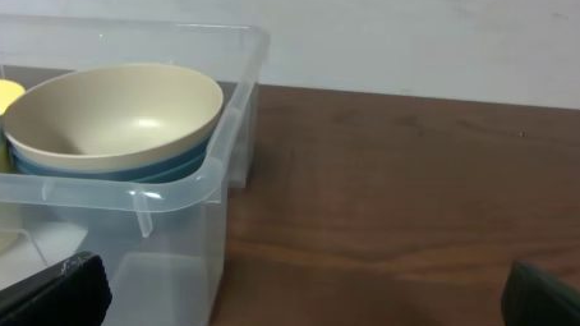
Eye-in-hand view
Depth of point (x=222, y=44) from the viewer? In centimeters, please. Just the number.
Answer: 40.6
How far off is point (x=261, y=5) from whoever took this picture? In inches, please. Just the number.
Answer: 21.8
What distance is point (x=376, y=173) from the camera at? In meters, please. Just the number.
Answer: 0.430
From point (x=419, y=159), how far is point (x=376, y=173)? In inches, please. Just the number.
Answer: 2.4
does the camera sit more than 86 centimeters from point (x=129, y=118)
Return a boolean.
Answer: False
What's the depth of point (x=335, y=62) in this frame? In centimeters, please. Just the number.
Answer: 58.4
